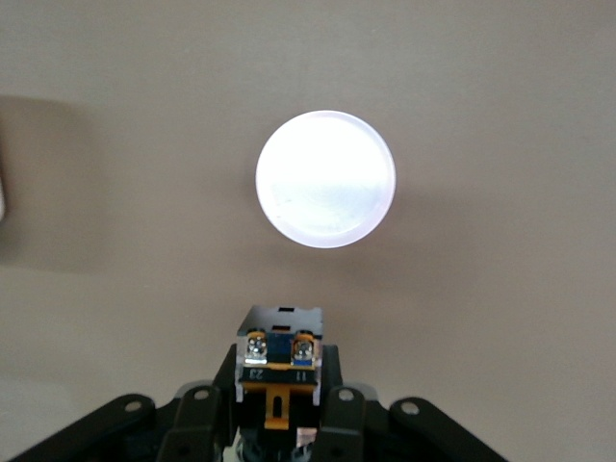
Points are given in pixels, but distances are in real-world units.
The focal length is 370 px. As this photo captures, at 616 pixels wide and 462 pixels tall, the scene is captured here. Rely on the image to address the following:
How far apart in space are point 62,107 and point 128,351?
391mm

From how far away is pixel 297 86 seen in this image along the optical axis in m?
0.49

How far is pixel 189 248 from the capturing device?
1.837 ft

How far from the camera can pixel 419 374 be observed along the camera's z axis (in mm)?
594

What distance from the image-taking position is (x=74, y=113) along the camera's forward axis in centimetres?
51.4

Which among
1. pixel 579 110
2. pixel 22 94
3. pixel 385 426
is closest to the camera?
pixel 385 426

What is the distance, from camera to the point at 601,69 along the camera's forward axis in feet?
1.50

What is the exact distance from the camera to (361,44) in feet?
1.53

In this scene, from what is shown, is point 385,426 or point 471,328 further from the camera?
point 471,328

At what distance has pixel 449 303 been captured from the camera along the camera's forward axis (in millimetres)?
557

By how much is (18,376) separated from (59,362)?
0.288 ft

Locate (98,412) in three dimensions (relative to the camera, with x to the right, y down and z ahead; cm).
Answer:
(-6.1, 5.2, 10.7)

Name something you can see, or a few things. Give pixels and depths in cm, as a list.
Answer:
- switch (279, 371): 11.8 cm
- round pink plate (325, 180): 51.3 cm

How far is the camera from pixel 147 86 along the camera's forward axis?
49.8 centimetres

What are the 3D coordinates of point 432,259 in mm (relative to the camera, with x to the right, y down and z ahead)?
(177, 39, 540)

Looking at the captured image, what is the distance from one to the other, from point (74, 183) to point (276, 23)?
367 mm

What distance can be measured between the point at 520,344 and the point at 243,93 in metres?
0.55

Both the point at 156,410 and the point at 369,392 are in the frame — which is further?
the point at 369,392
